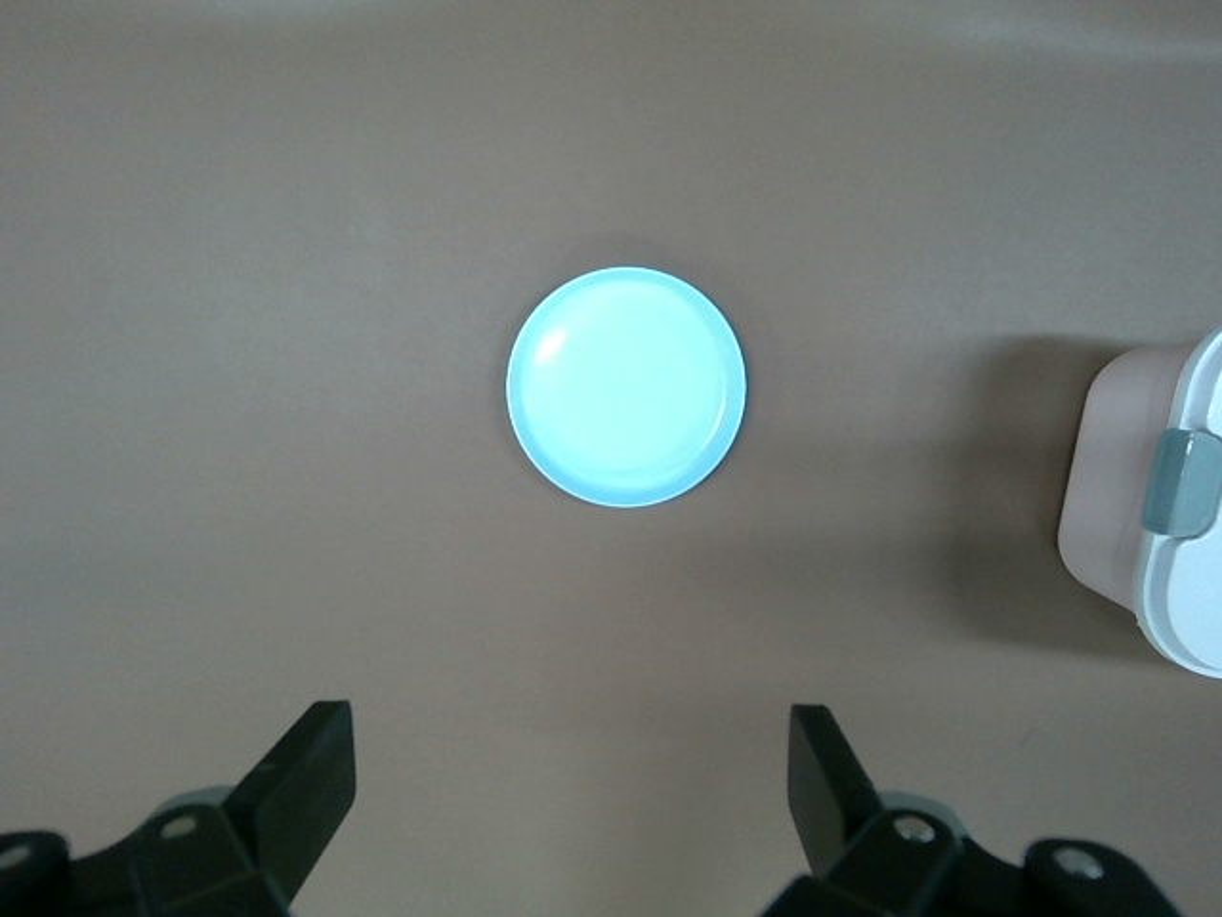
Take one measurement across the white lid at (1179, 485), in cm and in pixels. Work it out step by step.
Real size ≈ 17.8 cm
Opposite edges: (1179, 384), (1179, 663)
Apparent size = 663 − 384 = 279 px
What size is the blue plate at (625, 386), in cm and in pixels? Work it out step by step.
Real size ≈ 18.7 cm
Opposite edges: (542, 471), (711, 303)
Apparent size = √((711 − 542)² + (471 − 303)²) = 238 px
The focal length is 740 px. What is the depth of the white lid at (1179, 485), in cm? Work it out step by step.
Depth = focal length × real size / apparent size = 740 × 17.8 / 279 = 47.2 cm
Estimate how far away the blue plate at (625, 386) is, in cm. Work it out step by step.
Depth = focal length × real size / apparent size = 740 × 18.7 / 238 = 58.1 cm
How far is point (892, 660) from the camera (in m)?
0.622
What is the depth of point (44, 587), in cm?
61.5
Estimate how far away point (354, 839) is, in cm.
64.2
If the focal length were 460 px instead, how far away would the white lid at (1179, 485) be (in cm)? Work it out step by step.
Depth = focal length × real size / apparent size = 460 × 17.8 / 279 = 29.3 cm
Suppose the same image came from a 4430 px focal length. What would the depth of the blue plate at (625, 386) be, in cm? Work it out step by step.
Depth = focal length × real size / apparent size = 4430 × 18.7 / 238 = 348.1 cm
